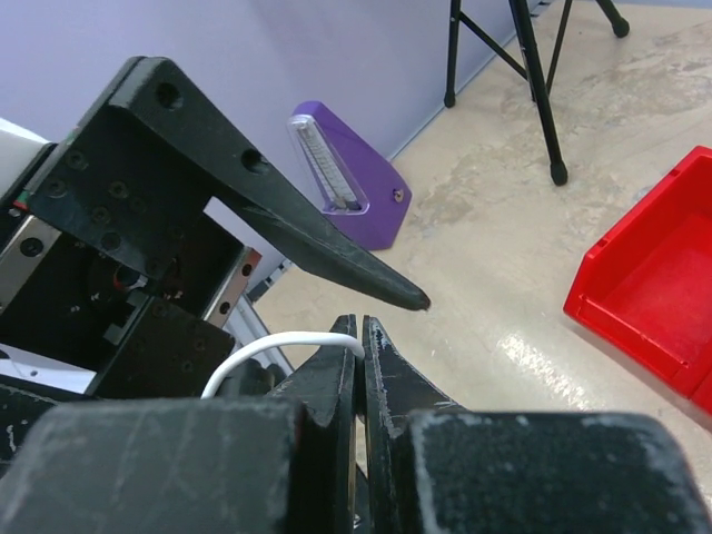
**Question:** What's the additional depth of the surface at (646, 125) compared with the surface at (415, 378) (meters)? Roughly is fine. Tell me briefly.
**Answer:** It's 0.42 metres farther away.

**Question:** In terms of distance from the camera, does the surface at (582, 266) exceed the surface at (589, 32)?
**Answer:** no

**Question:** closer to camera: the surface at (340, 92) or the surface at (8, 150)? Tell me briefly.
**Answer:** The surface at (8, 150), I think.

